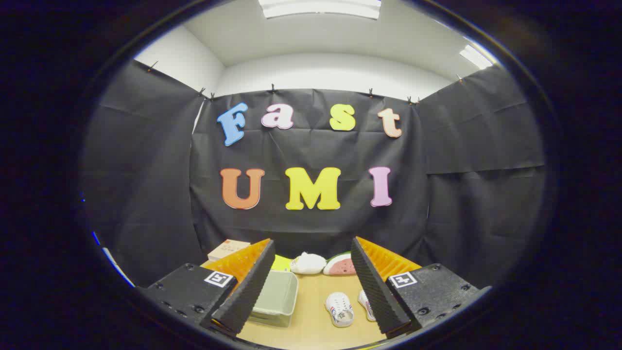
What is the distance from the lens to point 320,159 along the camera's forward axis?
3.229 feet

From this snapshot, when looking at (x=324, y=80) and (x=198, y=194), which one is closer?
(x=198, y=194)

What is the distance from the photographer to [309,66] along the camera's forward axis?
3.588 feet

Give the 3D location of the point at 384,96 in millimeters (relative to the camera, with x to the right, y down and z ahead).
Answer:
(597, -828, 1080)

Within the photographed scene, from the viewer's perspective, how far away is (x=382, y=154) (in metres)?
1.016

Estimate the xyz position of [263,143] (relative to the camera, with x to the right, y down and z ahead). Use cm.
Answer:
(-34.5, -27.3, 97.8)

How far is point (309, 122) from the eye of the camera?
100.5cm

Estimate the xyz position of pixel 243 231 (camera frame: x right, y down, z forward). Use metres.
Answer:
(-0.481, 0.402, 0.907)

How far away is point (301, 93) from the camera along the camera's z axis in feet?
3.343

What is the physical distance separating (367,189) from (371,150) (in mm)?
309

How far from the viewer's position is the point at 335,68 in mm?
1098

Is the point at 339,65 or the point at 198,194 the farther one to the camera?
the point at 339,65

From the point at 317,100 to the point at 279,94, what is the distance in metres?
0.309

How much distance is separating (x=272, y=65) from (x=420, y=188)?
6.010 ft

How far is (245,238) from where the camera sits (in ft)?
2.965

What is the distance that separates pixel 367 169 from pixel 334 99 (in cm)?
64.6

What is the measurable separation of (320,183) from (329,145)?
11.34 inches

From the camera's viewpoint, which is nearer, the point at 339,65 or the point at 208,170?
the point at 208,170

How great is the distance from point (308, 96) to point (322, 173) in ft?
2.209

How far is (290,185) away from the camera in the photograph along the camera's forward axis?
3.154ft

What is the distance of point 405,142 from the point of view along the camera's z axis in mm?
1012
